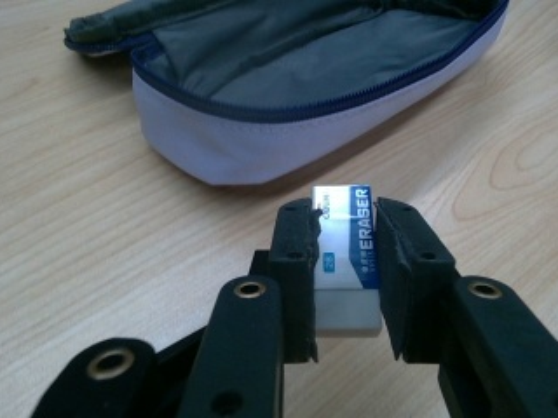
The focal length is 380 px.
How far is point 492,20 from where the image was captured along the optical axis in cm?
18.1

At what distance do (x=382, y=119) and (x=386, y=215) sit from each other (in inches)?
3.19

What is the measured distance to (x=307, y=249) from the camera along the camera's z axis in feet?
0.266

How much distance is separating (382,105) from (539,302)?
0.100 m

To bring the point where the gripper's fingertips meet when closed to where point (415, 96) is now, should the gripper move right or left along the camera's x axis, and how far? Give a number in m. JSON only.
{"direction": "right", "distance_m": 0.043}

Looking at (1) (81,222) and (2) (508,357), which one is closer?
(2) (508,357)

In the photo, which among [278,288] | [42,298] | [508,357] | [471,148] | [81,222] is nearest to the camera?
[508,357]

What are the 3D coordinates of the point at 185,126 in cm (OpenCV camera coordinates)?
(-3.6, -3.2, 14.9)

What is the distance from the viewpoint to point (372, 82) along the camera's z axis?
212mm

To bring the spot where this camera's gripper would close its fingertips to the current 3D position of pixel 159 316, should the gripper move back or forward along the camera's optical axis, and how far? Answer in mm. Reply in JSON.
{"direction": "forward", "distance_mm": 32}

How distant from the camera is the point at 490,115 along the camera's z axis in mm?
209

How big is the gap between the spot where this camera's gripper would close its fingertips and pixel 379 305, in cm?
2.9

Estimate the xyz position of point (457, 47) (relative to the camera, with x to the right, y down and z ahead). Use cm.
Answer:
(8.1, -7.3, 16.6)

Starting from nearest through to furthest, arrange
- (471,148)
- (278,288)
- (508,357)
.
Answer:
1. (508,357)
2. (278,288)
3. (471,148)

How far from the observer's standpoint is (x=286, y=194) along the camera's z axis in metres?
0.178

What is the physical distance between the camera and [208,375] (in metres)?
0.053

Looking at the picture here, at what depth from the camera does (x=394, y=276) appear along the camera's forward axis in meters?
0.081

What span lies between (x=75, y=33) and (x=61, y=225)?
101 mm

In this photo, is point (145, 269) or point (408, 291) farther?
point (145, 269)

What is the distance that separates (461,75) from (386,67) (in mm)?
54

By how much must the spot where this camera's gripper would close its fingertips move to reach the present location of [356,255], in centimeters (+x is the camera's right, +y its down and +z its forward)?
(0.2, 0.4, -1.5)

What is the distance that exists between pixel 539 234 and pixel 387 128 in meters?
0.091

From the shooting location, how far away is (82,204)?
7.04 inches

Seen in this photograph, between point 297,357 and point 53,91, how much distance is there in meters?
0.230

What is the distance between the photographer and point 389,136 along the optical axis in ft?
0.658

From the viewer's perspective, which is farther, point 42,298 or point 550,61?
point 550,61

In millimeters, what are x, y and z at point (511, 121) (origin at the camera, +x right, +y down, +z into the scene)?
(133, -51, 206)
